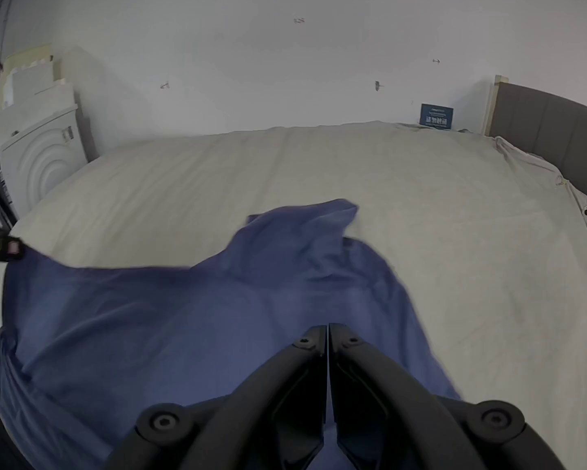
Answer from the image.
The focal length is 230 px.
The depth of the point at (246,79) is 0.84 metres.
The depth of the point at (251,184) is 0.45 metres.
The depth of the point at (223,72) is 0.82 metres.
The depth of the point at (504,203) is 0.32 metres.
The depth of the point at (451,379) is 0.15 metres.
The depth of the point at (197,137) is 0.89 metres.
